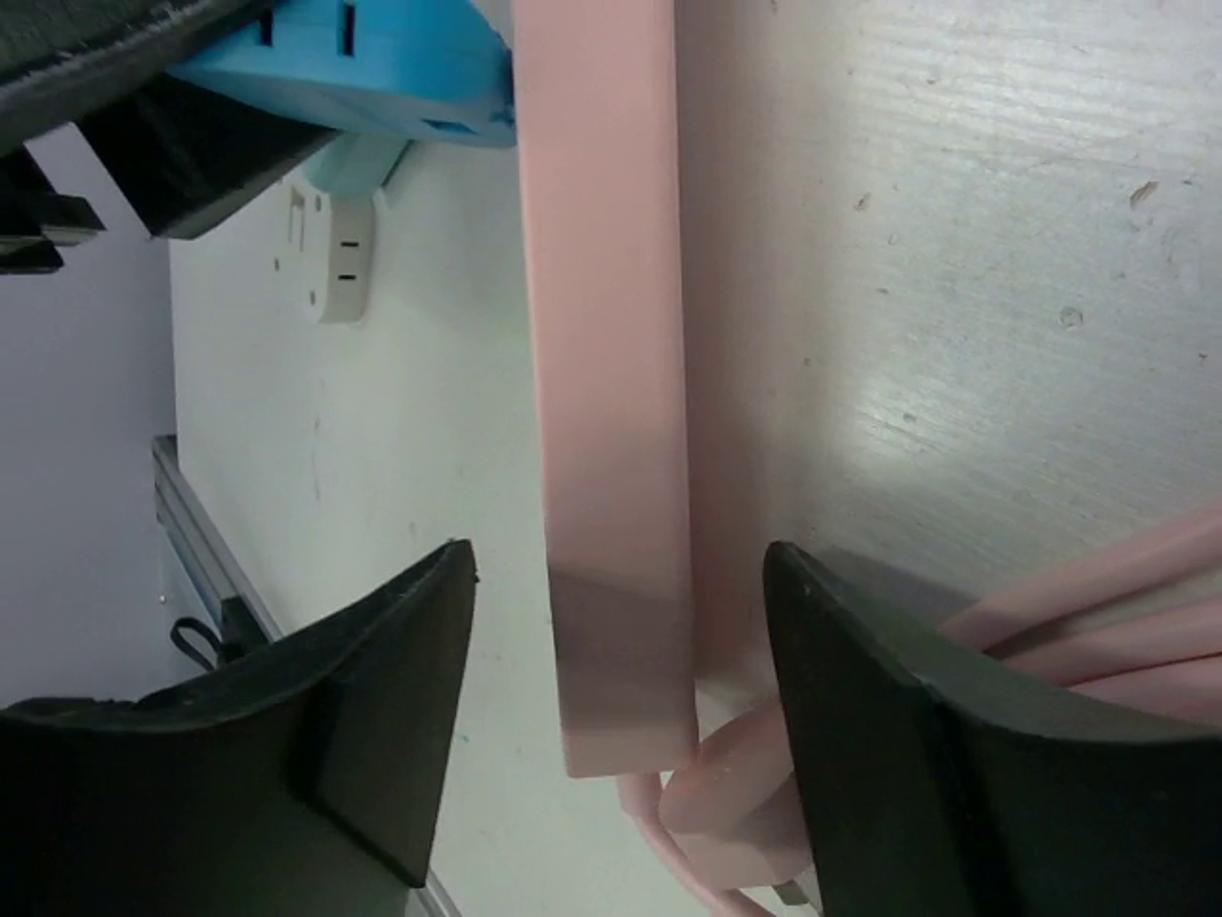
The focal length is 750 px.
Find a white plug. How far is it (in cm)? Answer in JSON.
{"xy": [325, 258], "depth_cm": 27.7}
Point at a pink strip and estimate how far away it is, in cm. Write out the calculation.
Position in the image: (592, 58)
Endpoints: (538, 388), (683, 384)
Size in pixels = √((683 − 538)² + (388 − 384)²) = 145 px
True size ≈ 2.6 cm
Depth = focal length × true size / size in pixels = 750 × 2.6 / 145 = 13.4 cm
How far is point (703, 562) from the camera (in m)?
0.179
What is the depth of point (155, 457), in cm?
59.8
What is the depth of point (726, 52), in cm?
15.3
